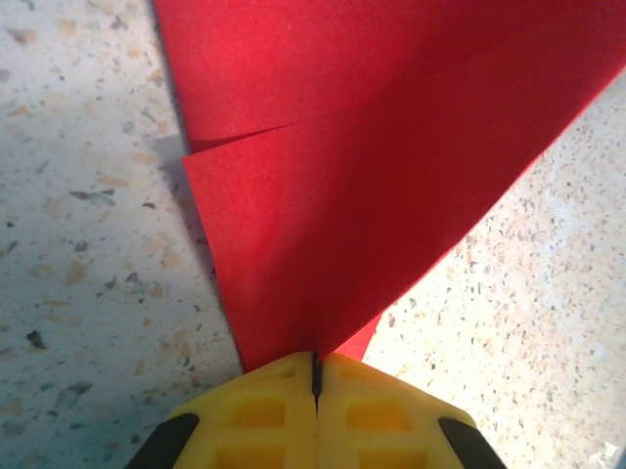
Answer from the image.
I need the distance between the fingertips and the red sheet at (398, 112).
Estimated at 65 mm.
